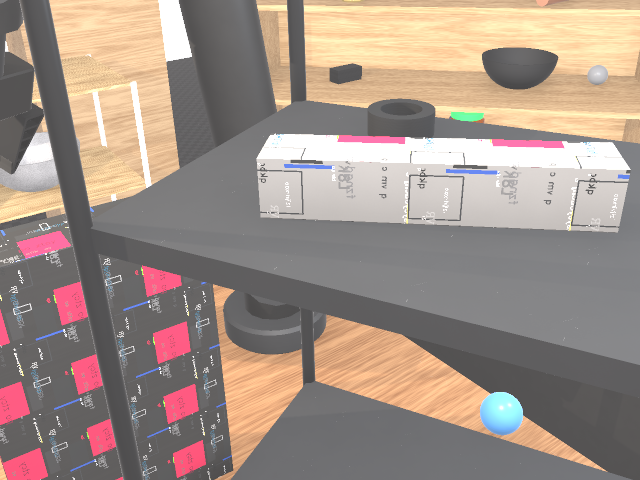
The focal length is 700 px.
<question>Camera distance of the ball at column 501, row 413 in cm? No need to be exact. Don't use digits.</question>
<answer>Sixty-nine centimetres</answer>
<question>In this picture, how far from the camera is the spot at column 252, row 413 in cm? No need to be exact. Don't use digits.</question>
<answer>Seventy-five centimetres</answer>
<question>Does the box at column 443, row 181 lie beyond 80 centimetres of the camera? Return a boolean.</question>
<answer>False</answer>
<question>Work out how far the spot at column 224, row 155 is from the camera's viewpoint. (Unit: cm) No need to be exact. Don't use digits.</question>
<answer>Fifty centimetres</answer>
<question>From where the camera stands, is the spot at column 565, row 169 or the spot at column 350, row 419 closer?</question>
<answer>The spot at column 565, row 169</answer>
